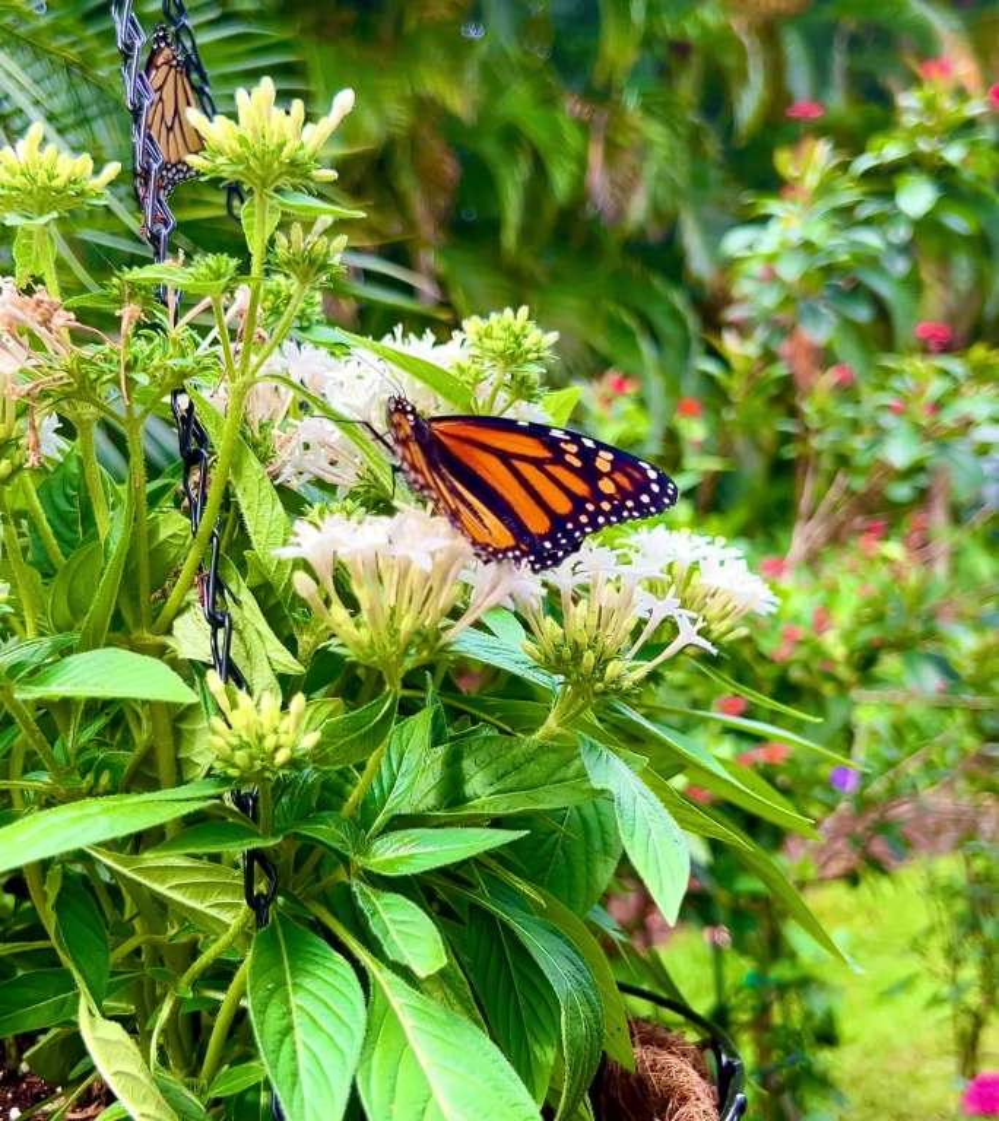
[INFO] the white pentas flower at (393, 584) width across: 5.0 cm
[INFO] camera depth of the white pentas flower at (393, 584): 40.3 cm
